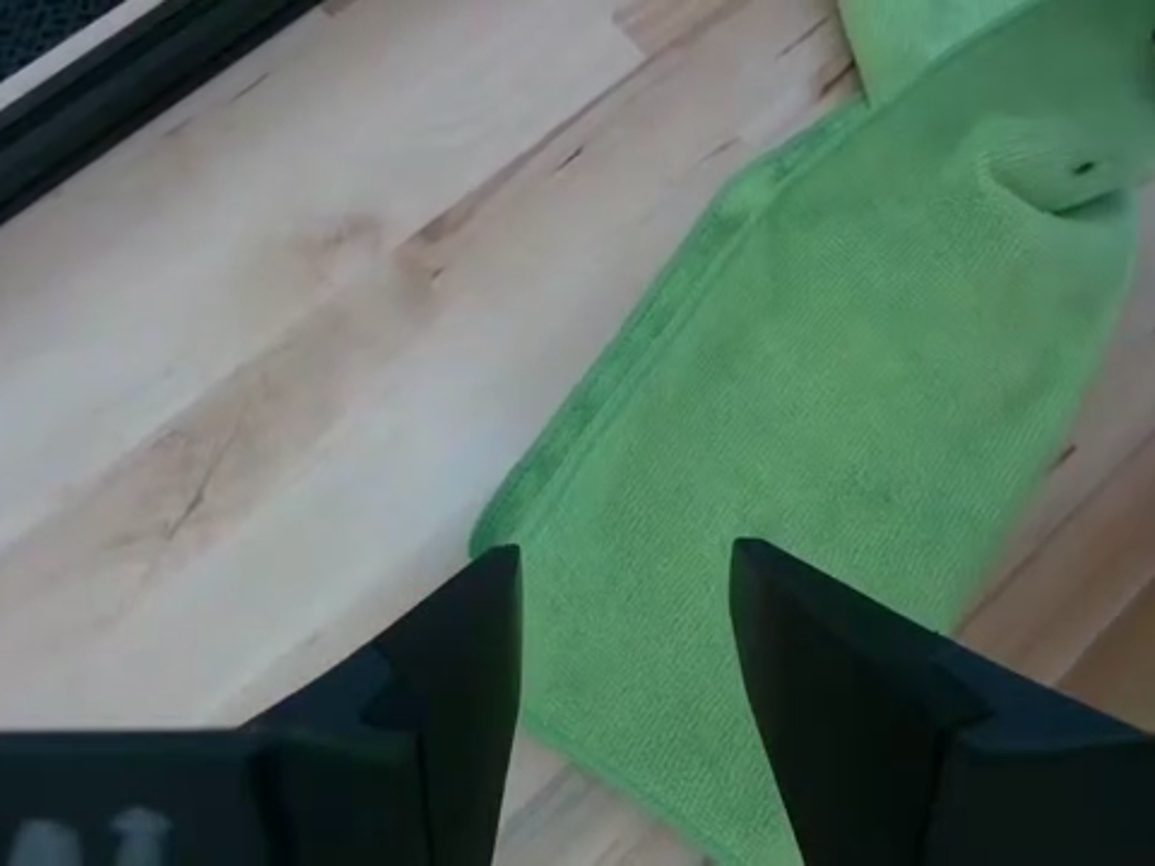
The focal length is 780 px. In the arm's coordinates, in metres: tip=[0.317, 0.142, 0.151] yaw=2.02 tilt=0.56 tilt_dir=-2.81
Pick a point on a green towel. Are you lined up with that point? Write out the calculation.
Green towel: pixel (824, 400)
Spot straight below the gripper: (551, 592)
Error right in the image ≈ 0.098 m
Error up in the image ≈ 0.067 m
Image right, in the arm's axes = (cos(yaw), sin(yaw)) = (cos(2.02), sin(2.02)) = (-0.434, 0.901)
Image up, in the arm's axes = (-sin(yaw), cos(yaw)) = (-0.901, -0.434)
Move = error right × image right + error up × image up = 0.098 × (-0.434, 0.901) + 0.067 × (-0.901, -0.434) = (-0.103, 0.059) m
Target = tip + move = (0.317, 0.142) + (-0.103, 0.059) = (0.214, 0.201) m
Distance to move = √((-0.103)² + 0.059²) = 0.119 m
Lined up (within 0.02 m)? 0.119 ≥ 0.02, so no
